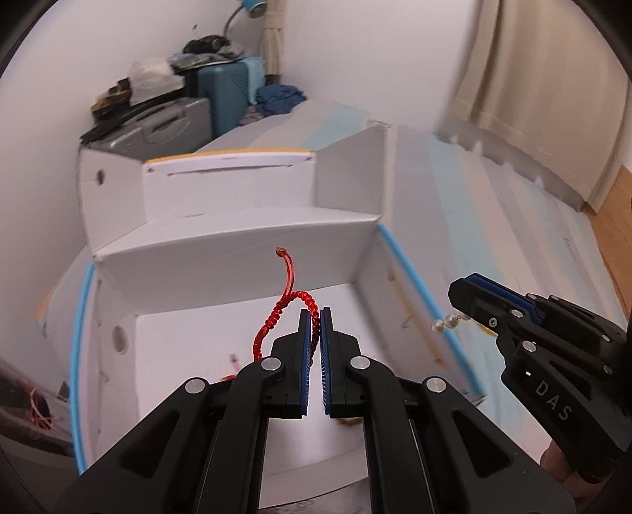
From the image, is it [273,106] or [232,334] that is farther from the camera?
[273,106]

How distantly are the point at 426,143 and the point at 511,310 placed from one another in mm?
1055

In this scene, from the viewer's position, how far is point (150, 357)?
9.39 inches

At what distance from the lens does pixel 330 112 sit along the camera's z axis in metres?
0.940

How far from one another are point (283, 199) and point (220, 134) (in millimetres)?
592

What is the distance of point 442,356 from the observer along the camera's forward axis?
0.203 metres

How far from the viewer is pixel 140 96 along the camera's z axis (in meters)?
0.464

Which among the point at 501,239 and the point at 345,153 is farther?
the point at 501,239

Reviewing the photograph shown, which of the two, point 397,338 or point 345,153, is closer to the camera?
point 397,338

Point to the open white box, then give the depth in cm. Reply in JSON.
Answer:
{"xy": [245, 245], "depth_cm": 25.0}

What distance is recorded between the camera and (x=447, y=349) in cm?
19.6

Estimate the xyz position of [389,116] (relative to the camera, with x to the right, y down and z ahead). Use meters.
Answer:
(0.374, -0.711, 1.017)

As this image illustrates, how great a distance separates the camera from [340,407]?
0.063 metres

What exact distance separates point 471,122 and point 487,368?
3.397ft

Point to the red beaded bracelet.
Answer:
(276, 316)

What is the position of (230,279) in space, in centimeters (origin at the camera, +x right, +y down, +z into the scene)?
(-10.2, 2.4, 28.0)

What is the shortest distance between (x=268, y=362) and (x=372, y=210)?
0.264 meters

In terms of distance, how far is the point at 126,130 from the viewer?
17.39 inches

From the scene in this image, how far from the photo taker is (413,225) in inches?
20.09
